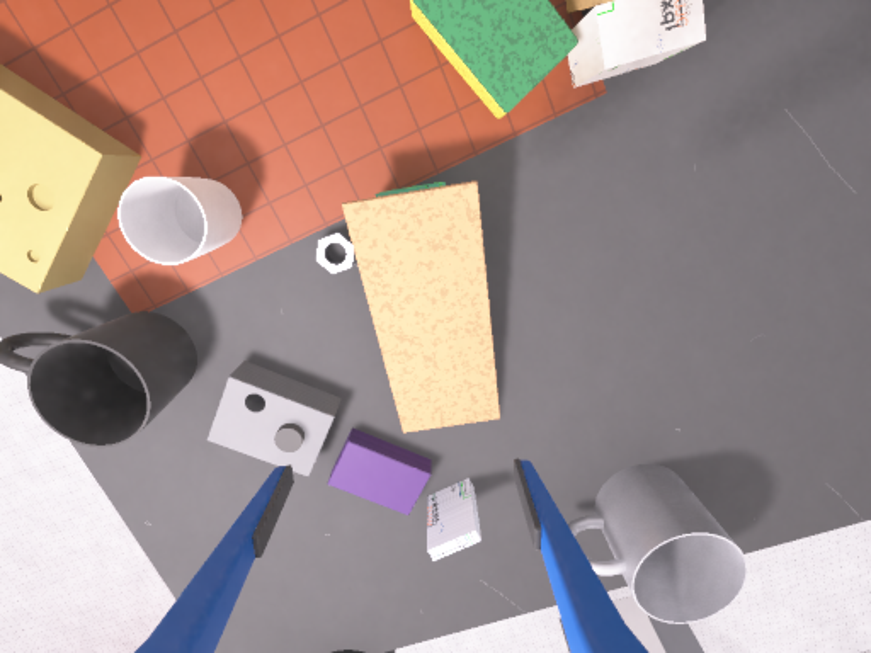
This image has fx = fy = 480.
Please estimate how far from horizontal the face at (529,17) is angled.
0°
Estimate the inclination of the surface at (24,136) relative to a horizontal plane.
0°
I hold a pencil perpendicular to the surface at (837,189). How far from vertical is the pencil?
0°
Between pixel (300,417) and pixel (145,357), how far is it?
4.4 inches
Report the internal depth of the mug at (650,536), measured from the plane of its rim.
3.1 inches
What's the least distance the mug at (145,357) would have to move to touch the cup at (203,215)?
2.4 inches
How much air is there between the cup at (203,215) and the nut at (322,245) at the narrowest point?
2.3 inches
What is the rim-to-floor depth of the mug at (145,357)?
2.8 inches
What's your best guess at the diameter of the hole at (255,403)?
0.6 inches
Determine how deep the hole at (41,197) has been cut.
0.2 inches
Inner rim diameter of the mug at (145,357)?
2.9 inches
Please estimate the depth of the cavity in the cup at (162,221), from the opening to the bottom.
2.4 inches
